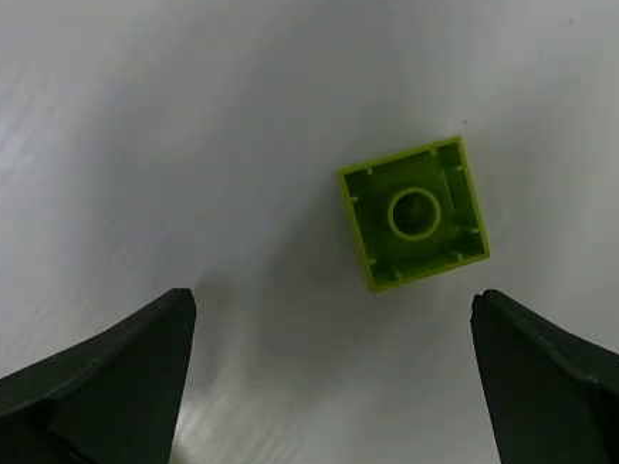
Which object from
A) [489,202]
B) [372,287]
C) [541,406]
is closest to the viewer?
[541,406]

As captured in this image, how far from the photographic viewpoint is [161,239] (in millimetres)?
154

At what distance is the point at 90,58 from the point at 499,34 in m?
0.109

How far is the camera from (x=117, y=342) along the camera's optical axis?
0.359 feet

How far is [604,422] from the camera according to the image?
0.076 m

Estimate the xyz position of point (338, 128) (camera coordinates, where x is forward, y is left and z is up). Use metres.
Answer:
(0.152, -0.008, 0.028)

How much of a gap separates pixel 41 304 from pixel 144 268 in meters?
0.029

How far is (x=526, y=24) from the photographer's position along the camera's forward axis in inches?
5.91

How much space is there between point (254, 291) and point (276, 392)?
3.0cm

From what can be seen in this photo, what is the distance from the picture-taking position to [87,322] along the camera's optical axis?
15.6 cm

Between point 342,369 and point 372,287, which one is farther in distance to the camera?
point 342,369

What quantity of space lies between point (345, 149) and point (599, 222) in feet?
0.255

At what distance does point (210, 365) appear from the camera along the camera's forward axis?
15.9cm

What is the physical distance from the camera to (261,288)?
0.513 ft

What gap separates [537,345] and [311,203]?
73 millimetres

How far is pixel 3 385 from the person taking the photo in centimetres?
9.1

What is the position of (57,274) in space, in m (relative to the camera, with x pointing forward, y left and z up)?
(0.154, 0.068, -0.011)

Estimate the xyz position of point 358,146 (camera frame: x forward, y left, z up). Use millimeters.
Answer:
(153, -14, 23)

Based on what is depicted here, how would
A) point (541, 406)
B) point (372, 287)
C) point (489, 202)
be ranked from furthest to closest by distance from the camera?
point (489, 202), point (372, 287), point (541, 406)

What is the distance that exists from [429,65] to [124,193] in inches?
3.51

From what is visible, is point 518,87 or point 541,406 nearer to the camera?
point 541,406

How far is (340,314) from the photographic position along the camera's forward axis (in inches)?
6.24
